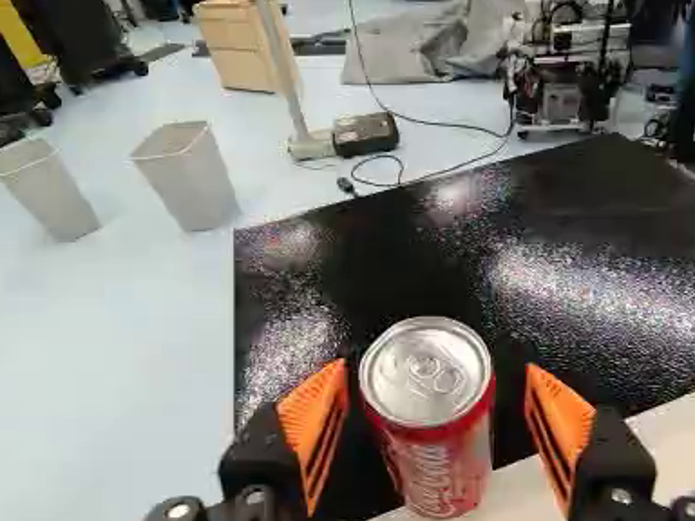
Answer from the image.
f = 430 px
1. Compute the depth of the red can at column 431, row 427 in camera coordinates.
0.16 m
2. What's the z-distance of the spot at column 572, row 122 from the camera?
2.18 m
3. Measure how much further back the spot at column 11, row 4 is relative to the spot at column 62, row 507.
3.17 m
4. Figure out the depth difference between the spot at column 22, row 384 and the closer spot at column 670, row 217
1.25 m
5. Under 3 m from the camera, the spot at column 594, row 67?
yep
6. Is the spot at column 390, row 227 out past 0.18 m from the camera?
yep
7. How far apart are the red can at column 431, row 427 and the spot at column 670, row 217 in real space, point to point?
0.34 m
